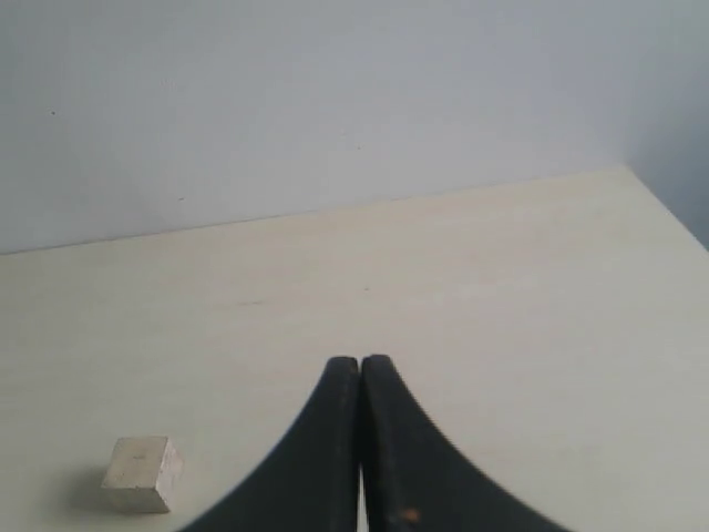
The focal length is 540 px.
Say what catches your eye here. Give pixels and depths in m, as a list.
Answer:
- small cube [142,473]: 0.385 m

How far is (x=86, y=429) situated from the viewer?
1.503ft

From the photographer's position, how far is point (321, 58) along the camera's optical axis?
53.5 centimetres

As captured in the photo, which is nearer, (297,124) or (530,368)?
(530,368)

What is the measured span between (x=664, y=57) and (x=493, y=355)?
0.374m

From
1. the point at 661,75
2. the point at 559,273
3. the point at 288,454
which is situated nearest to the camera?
the point at 288,454

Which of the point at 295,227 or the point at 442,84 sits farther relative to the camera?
the point at 295,227

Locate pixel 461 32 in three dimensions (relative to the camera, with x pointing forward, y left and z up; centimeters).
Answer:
(53.7, -10.6, 20.7)

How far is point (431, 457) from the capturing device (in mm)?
77

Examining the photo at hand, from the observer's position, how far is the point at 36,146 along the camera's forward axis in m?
0.557

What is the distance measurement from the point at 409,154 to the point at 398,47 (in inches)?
4.94

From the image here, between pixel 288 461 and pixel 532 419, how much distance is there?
1.325 feet

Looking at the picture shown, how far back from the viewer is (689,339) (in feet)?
1.582

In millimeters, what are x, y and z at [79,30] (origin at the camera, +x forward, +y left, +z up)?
(490, 243, 190)

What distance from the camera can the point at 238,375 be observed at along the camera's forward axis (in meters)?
0.489

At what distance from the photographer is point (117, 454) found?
39.8 cm

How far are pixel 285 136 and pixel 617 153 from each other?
0.398 metres

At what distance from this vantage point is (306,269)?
58.5 centimetres
